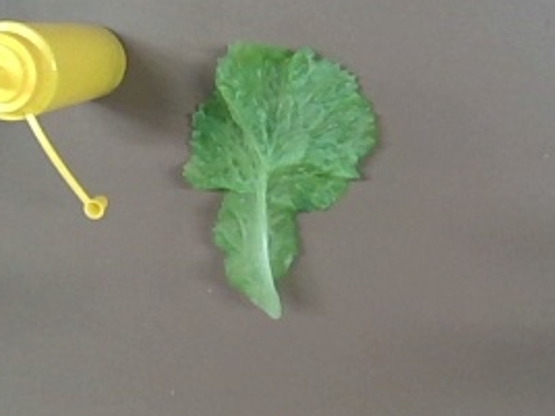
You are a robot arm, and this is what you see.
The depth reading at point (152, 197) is 54.6 cm.
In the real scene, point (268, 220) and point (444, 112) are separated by 13.4 cm, point to point.
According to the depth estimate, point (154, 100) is 53.1 cm from the camera.
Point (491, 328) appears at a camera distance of 54.9 cm.
